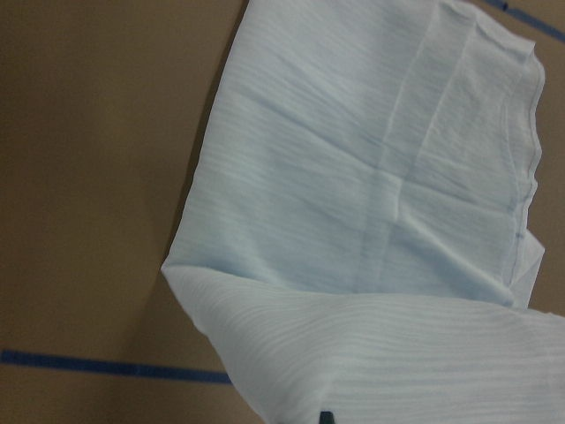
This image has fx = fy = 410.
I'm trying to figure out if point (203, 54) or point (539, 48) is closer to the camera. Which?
point (203, 54)
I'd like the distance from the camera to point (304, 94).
0.340 m
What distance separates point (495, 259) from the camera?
0.420 m
